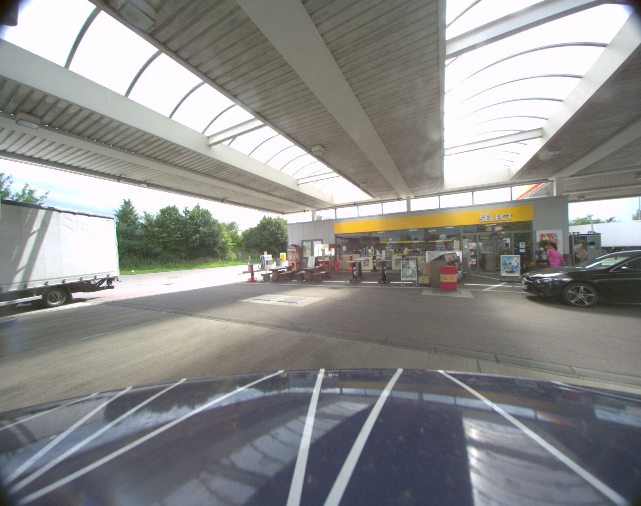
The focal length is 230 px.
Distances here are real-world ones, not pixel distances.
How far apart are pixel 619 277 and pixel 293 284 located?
38.1 ft

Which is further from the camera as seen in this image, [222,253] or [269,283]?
[222,253]

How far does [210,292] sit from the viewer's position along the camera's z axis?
11618 mm

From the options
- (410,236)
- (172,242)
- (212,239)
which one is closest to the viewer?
(410,236)

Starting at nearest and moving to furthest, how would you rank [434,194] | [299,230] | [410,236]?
[434,194] < [299,230] < [410,236]

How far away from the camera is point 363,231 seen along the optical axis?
1628cm

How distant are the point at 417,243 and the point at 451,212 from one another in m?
8.84

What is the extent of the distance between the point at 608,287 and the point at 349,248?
15.5 m

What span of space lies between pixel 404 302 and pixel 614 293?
4.90 m

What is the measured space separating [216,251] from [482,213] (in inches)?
1313

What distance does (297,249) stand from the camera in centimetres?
1849

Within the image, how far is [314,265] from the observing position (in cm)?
1738

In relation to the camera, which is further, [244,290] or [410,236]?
[410,236]

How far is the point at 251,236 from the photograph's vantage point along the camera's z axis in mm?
41801

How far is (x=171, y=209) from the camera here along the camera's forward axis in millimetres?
30239

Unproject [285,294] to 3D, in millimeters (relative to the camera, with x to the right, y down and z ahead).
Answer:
(-1536, 1809, 10083)

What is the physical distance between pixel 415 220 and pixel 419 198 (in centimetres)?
147

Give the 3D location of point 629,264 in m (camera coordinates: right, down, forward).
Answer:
(7.56, 0.28, 5.59)

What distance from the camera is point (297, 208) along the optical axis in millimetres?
16663

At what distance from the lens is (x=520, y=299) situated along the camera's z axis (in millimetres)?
7610

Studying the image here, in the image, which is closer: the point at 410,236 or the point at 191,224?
the point at 410,236

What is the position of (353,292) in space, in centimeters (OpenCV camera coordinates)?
(144, 172, 1002)

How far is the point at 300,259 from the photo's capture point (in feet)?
61.6
